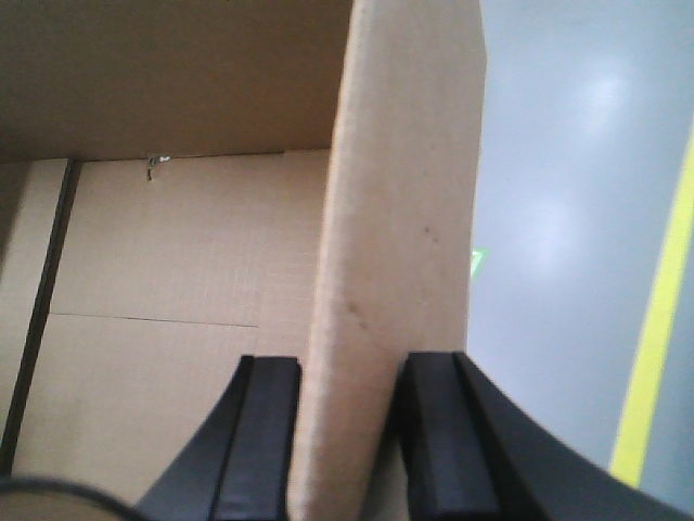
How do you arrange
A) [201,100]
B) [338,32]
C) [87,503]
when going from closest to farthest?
[87,503] < [338,32] < [201,100]

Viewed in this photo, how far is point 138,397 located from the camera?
0.360 meters

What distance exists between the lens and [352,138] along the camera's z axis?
0.097 m

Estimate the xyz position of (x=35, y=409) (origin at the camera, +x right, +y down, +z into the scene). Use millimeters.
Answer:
(-222, 120, 387)

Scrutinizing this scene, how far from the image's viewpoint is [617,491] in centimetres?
6.7

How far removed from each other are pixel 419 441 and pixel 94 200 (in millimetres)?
398

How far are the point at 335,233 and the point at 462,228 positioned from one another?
114 mm

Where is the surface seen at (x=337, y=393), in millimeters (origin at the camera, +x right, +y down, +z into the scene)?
(-1, 24, 84)

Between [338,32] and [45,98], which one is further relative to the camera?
[45,98]

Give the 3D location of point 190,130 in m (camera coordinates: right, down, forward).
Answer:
(-0.105, -0.074, 0.362)

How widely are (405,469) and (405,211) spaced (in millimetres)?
54

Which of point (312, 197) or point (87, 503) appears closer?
point (87, 503)

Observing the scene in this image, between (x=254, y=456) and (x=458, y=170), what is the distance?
128 millimetres

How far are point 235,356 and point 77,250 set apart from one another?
0.536ft

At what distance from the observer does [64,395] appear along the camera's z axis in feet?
1.245

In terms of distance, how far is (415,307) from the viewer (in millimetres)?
129

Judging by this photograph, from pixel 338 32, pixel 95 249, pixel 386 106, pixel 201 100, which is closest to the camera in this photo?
pixel 386 106

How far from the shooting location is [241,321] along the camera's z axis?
35.6cm

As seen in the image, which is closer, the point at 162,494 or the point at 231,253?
the point at 162,494

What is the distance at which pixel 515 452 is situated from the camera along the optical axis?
7.6 centimetres

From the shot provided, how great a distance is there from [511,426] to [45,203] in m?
0.437

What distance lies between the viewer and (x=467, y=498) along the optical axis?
0.074 meters

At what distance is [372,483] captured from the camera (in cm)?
10.4
